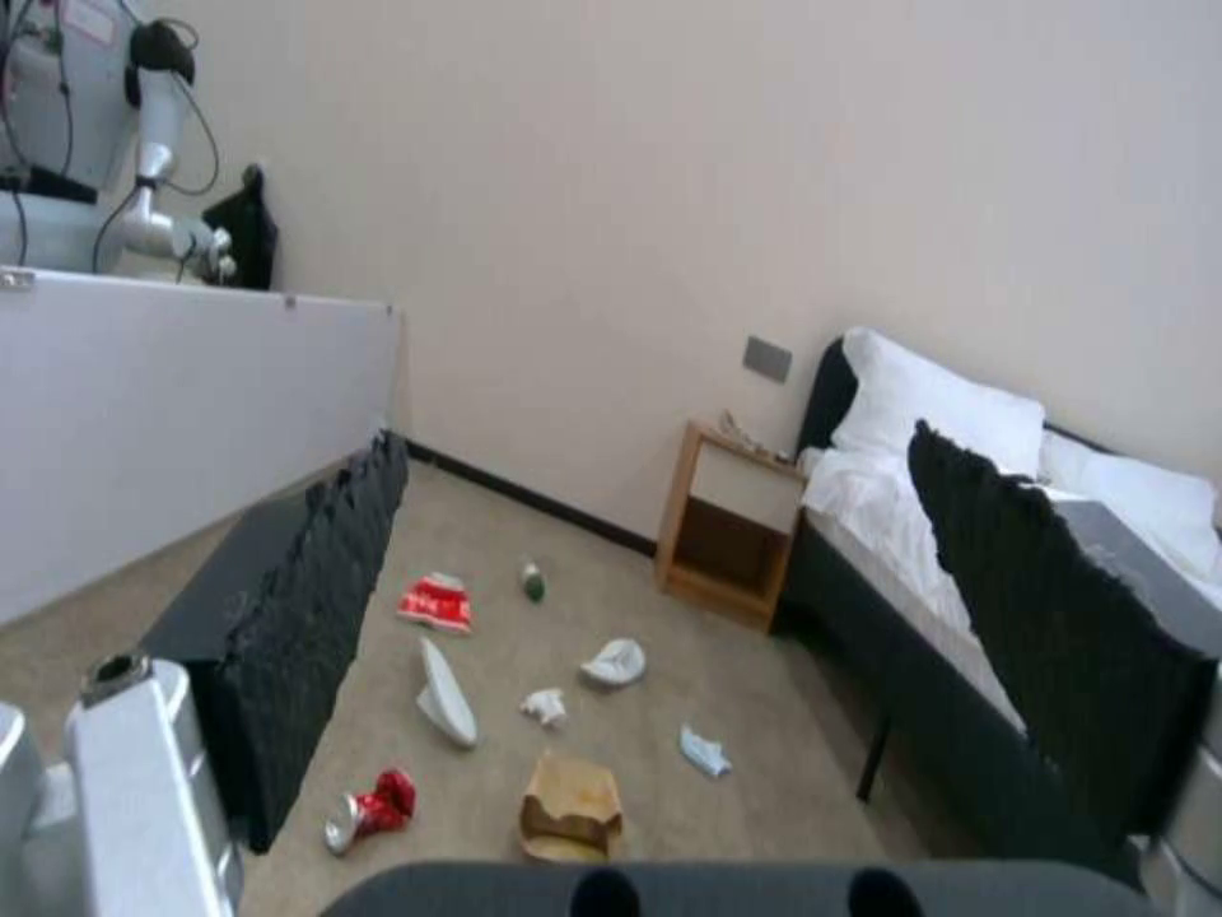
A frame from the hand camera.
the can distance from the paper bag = 292 mm
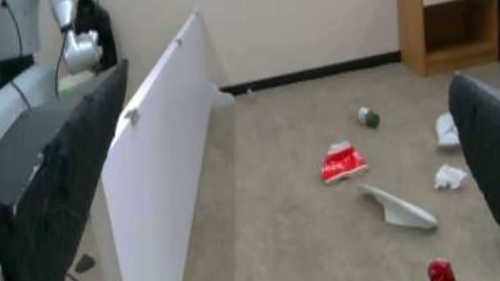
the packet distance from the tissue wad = 332 mm
